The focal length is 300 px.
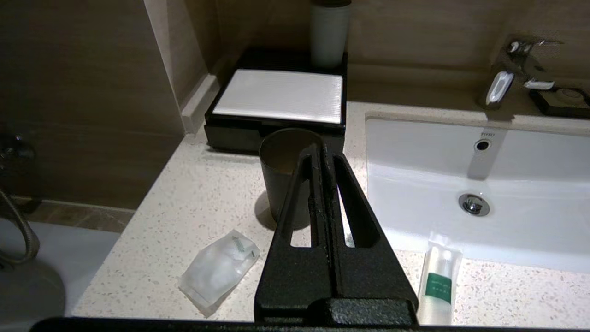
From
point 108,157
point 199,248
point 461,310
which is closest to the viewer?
point 461,310

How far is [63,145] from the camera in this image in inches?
23.52

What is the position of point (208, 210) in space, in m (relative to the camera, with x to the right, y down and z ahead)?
(-0.118, 0.054, 0.406)

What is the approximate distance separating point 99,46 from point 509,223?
2.082 feet

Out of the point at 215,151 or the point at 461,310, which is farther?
the point at 215,151

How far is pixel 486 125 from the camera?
1.797ft

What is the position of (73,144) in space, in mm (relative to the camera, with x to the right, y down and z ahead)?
(-439, -51, 590)

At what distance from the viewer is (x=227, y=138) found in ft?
1.512

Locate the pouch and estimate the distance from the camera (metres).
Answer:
(219,272), 0.323 metres

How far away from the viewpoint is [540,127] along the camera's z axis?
536 millimetres

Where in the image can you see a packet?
(437,286)

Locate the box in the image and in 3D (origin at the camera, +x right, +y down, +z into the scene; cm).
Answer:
[276,96], at (-3.0, -11.8, 48.2)

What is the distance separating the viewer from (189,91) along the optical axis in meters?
0.517

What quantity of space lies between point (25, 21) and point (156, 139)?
0.232 metres

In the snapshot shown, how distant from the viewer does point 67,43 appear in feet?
1.403

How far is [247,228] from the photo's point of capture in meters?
0.384

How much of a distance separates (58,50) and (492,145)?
0.713m

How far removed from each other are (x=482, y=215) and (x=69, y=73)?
0.665 metres

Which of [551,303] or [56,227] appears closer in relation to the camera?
[551,303]

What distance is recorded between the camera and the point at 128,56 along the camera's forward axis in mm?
429
